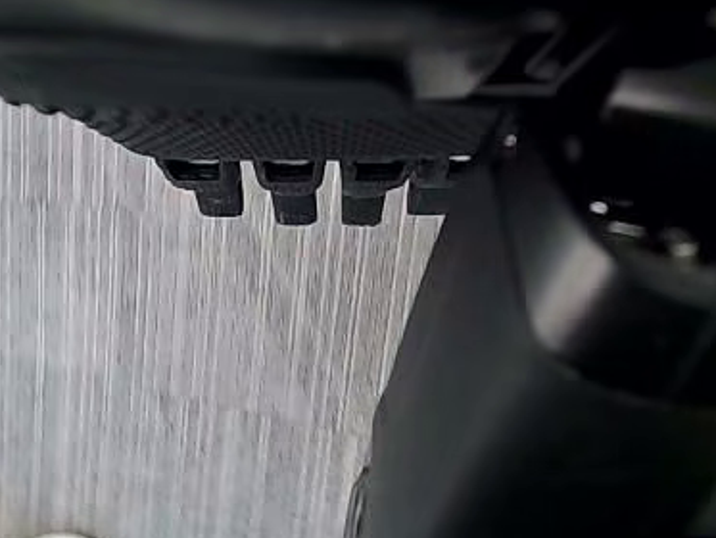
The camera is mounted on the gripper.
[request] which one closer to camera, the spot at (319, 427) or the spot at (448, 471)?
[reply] the spot at (448, 471)
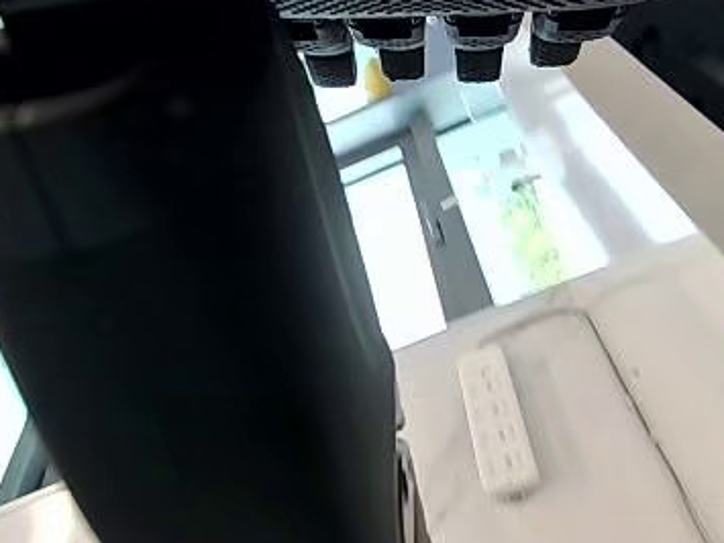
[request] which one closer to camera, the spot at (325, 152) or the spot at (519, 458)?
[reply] the spot at (325, 152)
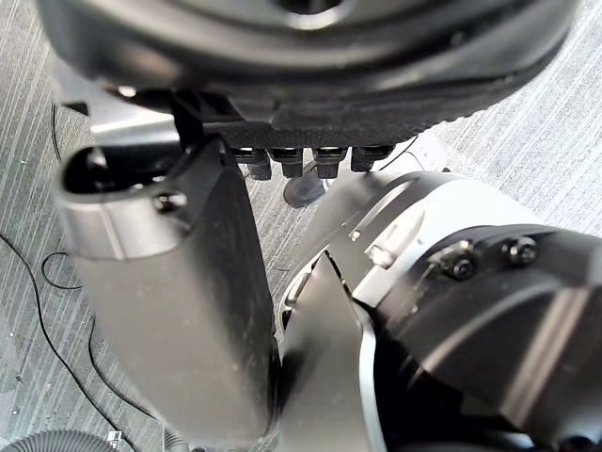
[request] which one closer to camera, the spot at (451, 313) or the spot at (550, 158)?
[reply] the spot at (451, 313)
